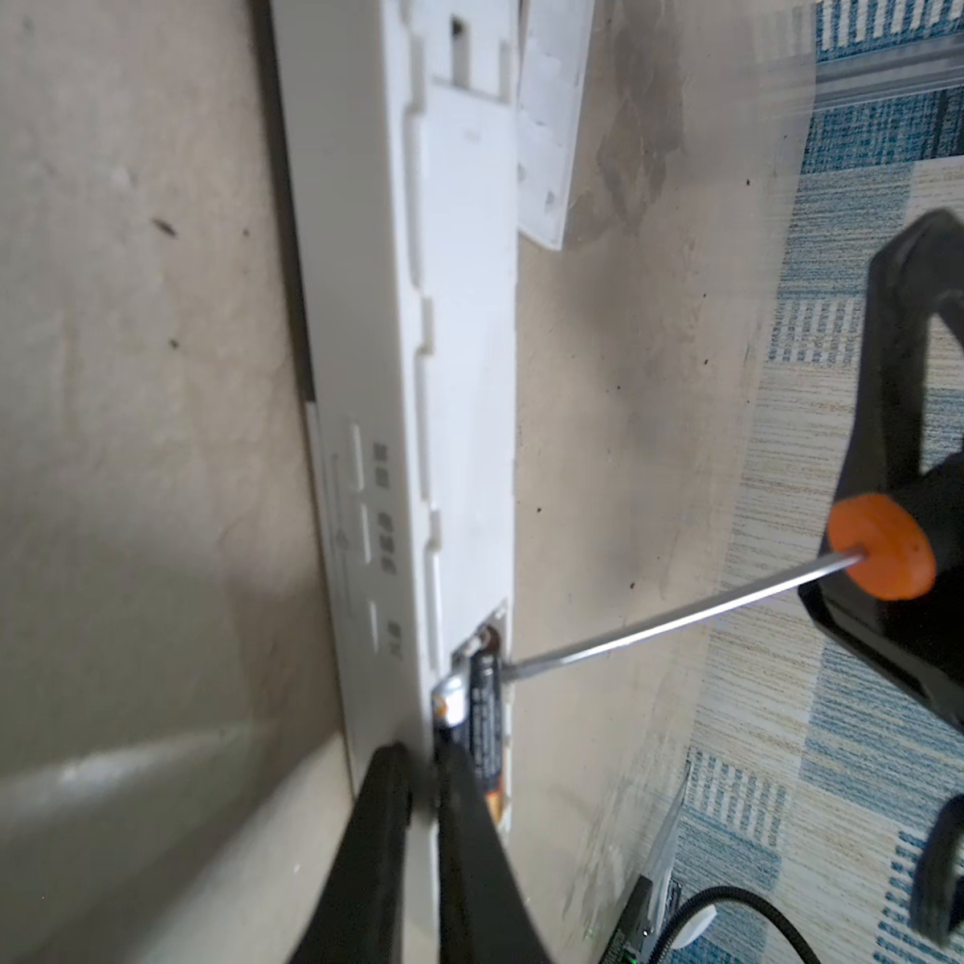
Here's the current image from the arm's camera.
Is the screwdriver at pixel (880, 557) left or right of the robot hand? Right
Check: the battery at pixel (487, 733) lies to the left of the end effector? No
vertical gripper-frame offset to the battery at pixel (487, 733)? Up: 0.3 cm
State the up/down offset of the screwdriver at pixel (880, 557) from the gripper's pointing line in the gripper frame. Up: 2.6 cm
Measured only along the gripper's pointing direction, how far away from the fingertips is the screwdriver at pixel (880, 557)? 2.4 cm
